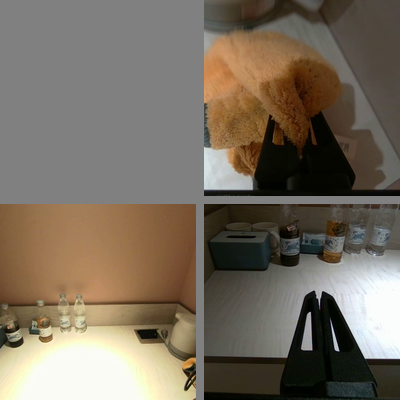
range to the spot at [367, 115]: 0.21 meters
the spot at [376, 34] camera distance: 0.15 meters
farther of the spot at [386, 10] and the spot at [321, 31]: The spot at [321, 31]
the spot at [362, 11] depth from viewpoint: 0.15 meters
